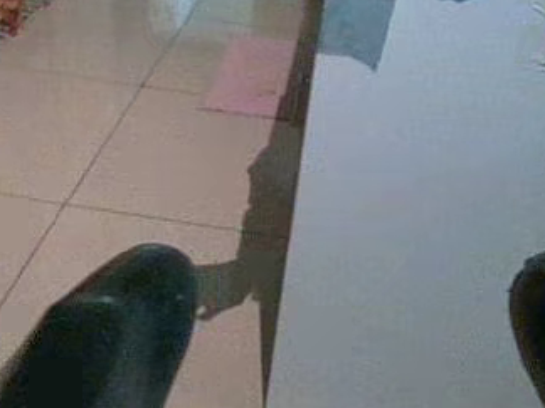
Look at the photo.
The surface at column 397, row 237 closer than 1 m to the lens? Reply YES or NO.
YES
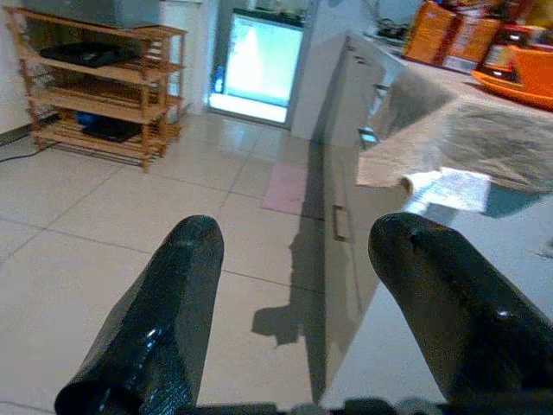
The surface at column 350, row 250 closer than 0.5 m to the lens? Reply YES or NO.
NO
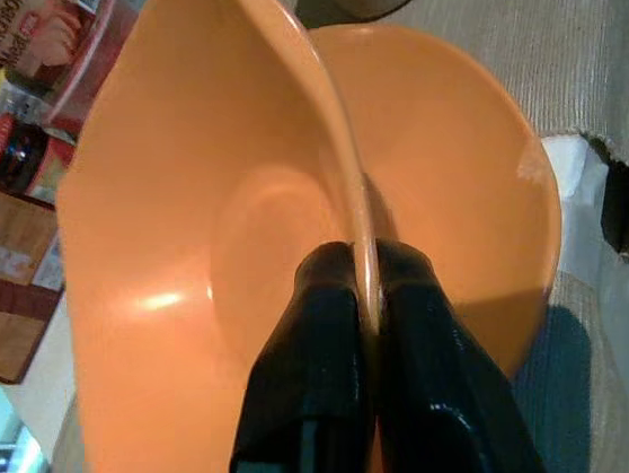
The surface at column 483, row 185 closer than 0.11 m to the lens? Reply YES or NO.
NO
